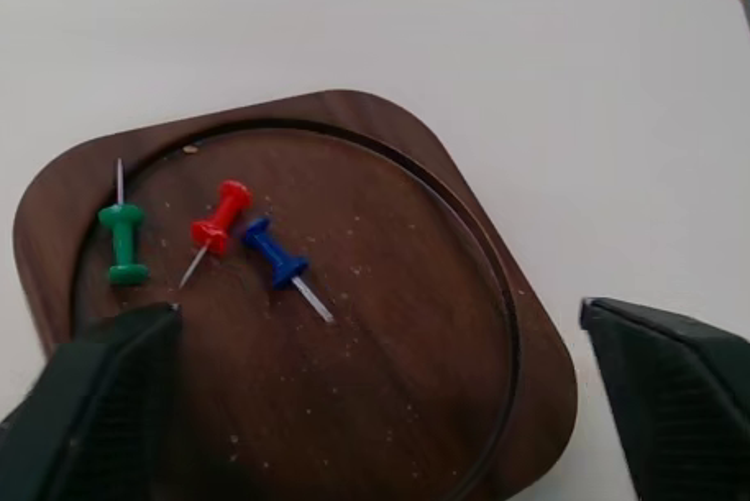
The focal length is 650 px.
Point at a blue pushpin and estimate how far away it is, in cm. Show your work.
Location: (286, 265)
Edge pixels: (247, 228), (332, 317)
Apparent span = sqrt((332 - 247)^2 + (317 - 228)^2) = 123 px
Physical span ≈ 2.4 cm
Depth = focal length * physical span / apparent span = 650 * 2.4 / 123 = 12.7 cm
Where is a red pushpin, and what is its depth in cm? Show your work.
Location: (210, 232)
Edge pixels: (180, 288), (238, 183)
Apparent span = sqrt((238 - 180)^2 + (288 - 183)^2) = 120 px
Physical span ≈ 2.4 cm
Depth = focal length * physical span / apparent span = 650 * 2.4 / 120 = 13.0 cm
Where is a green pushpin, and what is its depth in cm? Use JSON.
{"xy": [122, 216], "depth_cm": 11.9}
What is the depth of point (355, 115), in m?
0.150
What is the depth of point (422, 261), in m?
0.141
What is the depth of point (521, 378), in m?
0.134
